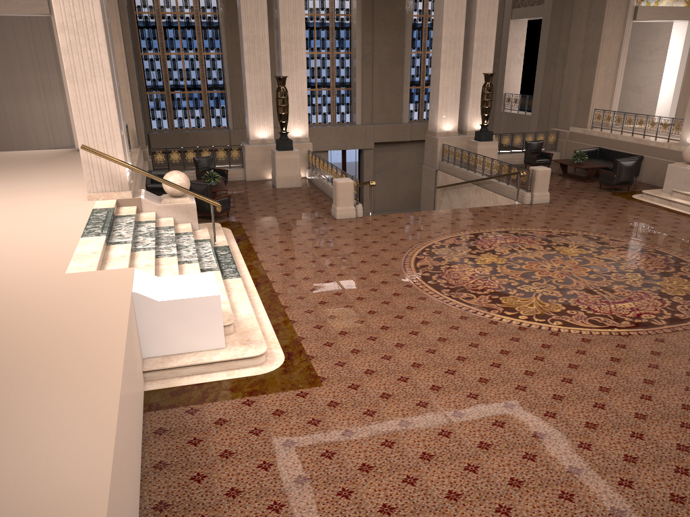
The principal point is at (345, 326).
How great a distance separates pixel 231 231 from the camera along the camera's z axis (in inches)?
478

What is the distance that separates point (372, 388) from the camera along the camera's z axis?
6.36 m

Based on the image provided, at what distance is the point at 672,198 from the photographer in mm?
13997

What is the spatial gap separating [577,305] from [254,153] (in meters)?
11.2

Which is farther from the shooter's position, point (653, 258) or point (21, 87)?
point (21, 87)

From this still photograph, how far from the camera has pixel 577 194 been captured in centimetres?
1510

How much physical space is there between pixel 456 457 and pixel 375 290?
4169 mm

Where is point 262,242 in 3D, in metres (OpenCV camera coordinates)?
(-1.59, -1.63, 11.42)

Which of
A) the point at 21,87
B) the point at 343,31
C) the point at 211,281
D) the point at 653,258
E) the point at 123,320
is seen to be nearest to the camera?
the point at 123,320

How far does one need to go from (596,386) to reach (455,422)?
176cm

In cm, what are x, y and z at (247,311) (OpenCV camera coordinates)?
(-130, -20, 793)

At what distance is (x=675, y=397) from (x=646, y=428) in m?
0.79

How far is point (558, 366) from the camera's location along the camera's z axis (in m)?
6.78

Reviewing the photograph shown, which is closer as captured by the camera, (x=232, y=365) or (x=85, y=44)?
(x=232, y=365)

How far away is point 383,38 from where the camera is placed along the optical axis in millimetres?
23201

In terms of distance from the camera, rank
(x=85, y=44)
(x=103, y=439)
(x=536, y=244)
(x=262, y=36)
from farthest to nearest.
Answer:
(x=262, y=36) → (x=536, y=244) → (x=85, y=44) → (x=103, y=439)

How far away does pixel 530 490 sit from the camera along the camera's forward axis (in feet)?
15.9

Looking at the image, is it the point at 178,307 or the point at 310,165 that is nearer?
the point at 178,307

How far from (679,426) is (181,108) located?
71.2ft

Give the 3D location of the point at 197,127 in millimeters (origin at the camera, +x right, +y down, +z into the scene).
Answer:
(-5790, -7798, 23240)

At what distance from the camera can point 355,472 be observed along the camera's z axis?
16.7 ft

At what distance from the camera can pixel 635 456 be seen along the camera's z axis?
526 centimetres

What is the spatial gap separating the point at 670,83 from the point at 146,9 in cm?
1847
